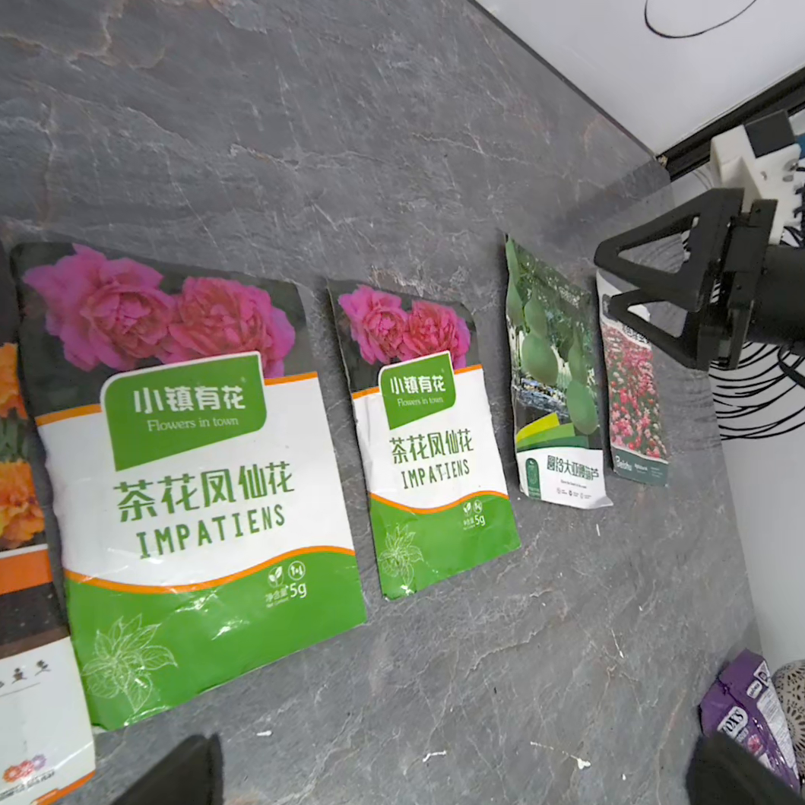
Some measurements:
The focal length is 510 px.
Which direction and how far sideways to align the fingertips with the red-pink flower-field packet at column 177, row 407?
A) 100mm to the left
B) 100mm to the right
A) 100mm to the left
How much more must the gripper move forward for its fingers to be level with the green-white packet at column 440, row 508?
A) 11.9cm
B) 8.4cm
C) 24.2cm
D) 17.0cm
D) 17.0cm
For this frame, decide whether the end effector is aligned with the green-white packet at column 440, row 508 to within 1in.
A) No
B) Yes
A) No
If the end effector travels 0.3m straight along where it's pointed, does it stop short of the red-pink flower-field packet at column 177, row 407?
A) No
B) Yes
A) No
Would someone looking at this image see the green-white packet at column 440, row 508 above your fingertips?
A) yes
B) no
A) yes
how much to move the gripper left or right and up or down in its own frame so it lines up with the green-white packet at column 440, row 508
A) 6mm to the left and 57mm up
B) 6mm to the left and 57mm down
B) 6mm to the left and 57mm down
